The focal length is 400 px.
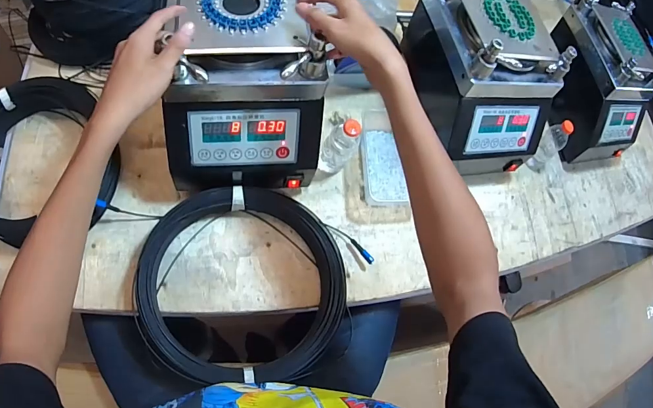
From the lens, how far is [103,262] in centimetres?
57.4

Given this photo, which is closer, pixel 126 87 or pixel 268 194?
pixel 126 87

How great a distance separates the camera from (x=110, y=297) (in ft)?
1.84

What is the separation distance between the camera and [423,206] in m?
0.41

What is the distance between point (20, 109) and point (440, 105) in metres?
0.76

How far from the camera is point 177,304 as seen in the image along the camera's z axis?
0.59 metres

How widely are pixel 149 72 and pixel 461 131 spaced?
1.573ft

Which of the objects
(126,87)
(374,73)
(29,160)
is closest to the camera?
(126,87)

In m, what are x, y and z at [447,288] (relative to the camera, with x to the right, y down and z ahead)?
(0.129, 0.092, 0.406)

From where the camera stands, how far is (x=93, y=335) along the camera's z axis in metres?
0.60

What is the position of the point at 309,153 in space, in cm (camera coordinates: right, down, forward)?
(-2.5, -7.3, 58.5)

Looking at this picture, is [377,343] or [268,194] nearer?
[268,194]

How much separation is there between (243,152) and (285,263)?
7.80 inches

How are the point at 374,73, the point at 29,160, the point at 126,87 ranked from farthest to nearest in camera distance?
the point at 29,160 > the point at 374,73 > the point at 126,87

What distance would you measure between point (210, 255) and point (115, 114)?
0.33 metres

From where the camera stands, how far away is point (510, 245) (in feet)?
2.46

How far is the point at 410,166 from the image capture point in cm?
41.7

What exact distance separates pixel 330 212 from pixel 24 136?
0.59m

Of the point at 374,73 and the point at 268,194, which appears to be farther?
the point at 268,194

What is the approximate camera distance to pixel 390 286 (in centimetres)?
67.6

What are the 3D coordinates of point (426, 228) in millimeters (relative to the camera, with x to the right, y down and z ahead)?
(107, 29, 420)

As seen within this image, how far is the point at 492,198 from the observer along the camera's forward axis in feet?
2.52

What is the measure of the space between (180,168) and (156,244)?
0.12m
